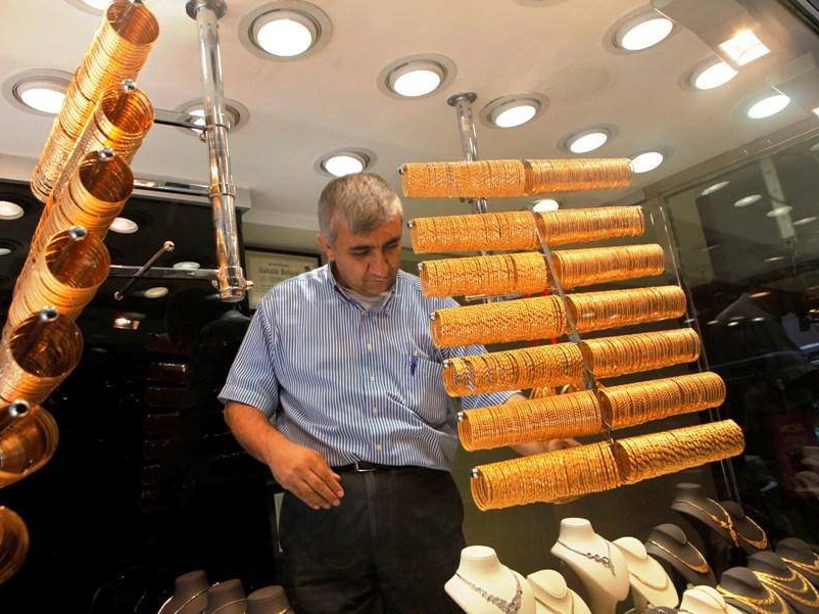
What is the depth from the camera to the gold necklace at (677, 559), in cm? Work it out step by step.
Edge pixels: (645, 545), (708, 564)
True size across the view ≈ 10.4 cm
Apparent size = √((708 - 645)² + (564 - 545)²) = 66 px
Focal length ≈ 540 px
Depth = focal length · true size / apparent size = 540 · 10.4 / 66 = 85.1 cm
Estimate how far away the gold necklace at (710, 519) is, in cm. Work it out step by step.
Edge pixels: (673, 501), (736, 537)
True size across the view ≈ 12.8 cm
Apparent size = √((736 - 673)² + (537 - 501)²) = 73 px
Depth = focal length · true size / apparent size = 540 · 12.8 / 73 = 94.7 cm
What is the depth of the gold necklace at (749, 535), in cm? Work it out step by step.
Edge pixels: (744, 515), (756, 551)
True size across the view ≈ 6.8 cm
Apparent size = √((756 - 744)² + (551 - 515)²) = 38 px
Depth = focal length · true size / apparent size = 540 · 6.8 / 38 = 96.6 cm
